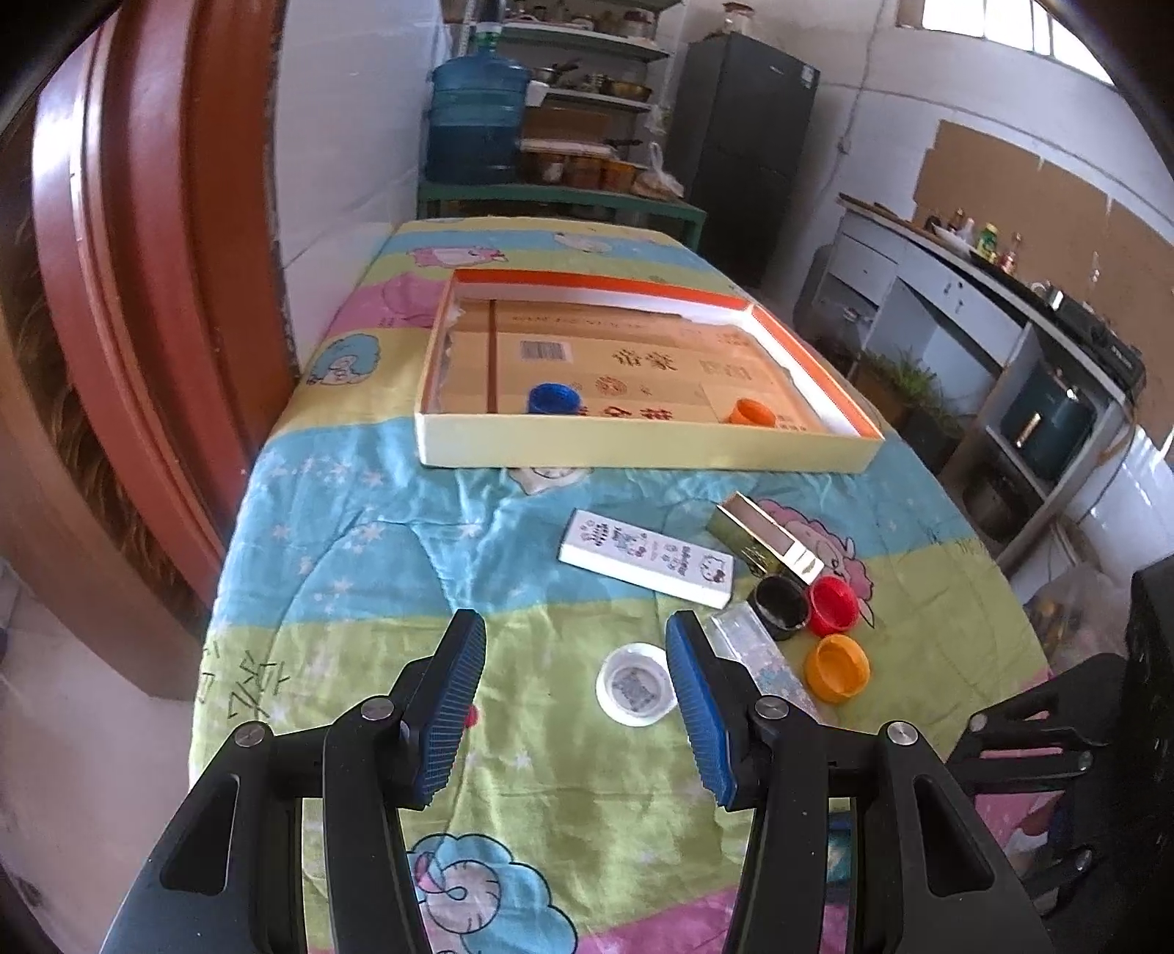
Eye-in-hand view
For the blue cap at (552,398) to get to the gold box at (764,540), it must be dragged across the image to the right.
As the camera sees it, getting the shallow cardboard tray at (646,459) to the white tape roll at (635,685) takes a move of 1 inch left, 4 inches down and 3 inches back.
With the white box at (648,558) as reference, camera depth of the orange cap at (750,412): farther.
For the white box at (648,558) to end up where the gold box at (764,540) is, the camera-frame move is 2 inches right, 0 inches up and 0 inches forward.
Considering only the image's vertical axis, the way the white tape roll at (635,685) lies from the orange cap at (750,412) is down.
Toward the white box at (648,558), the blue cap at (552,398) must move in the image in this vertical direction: down.
